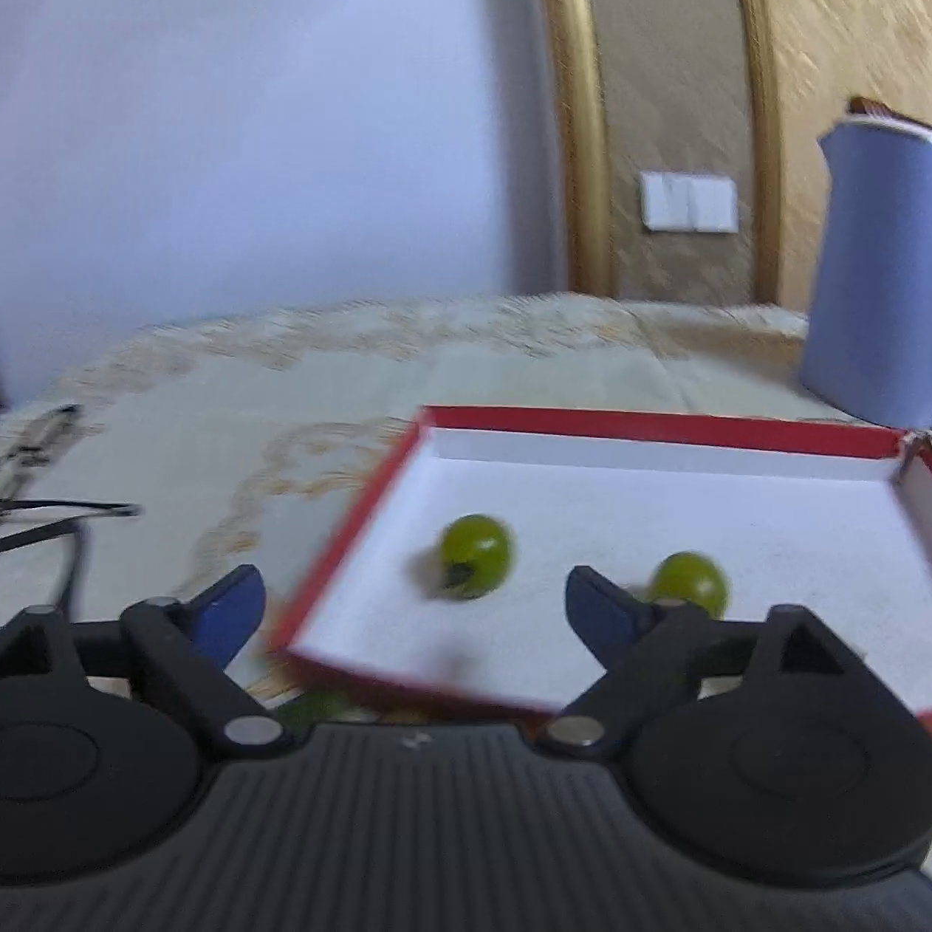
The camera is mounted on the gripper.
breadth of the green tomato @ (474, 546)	1.2 inches
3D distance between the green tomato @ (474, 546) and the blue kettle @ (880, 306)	13.9 inches
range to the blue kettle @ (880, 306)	11.4 inches
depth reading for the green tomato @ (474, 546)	8.7 inches
